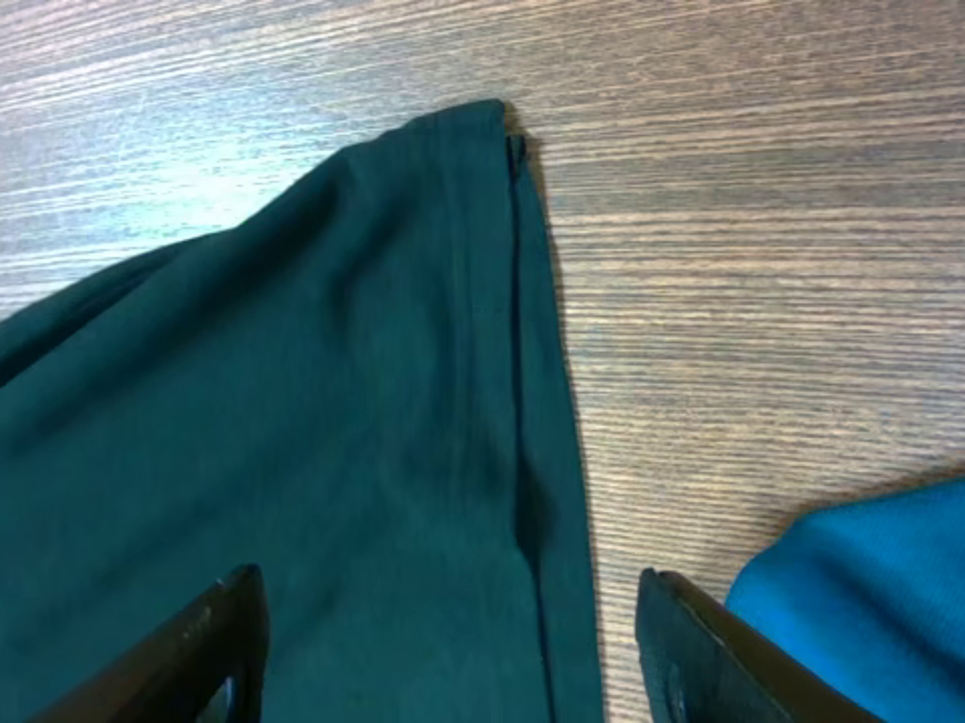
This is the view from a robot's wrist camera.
Query: lateral delta fingertips to the cloth at <278, 402>
Result: The arm's lateral step to align the jaws with the cloth at <278, 402> is 6.3 cm left.
Query: Tell me if the blue fabric at <929, 591> is further right than the fingers. (yes/no)
Result: yes
Query: Teleop check — nudging the hand 1.8 cm forward, would it still be short of the blue fabric at <929, 591>? (yes/no)
Result: yes
Query: Range to the cloth at <278, 402>?
Result: Relative to the camera, the cloth at <278, 402> sits at a depth of 21.5 cm.
